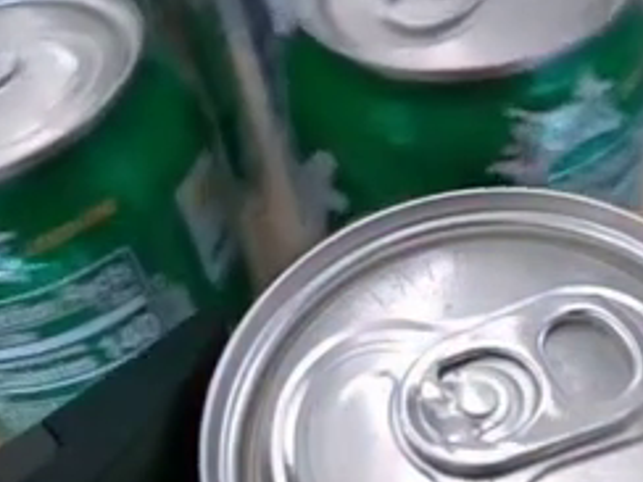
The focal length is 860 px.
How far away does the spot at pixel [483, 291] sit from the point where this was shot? 8.7 cm
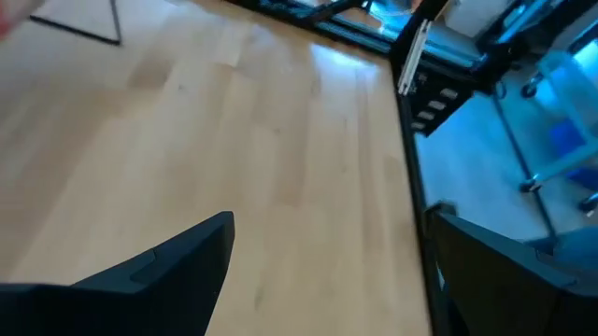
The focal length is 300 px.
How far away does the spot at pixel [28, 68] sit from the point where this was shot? 40.1 cm
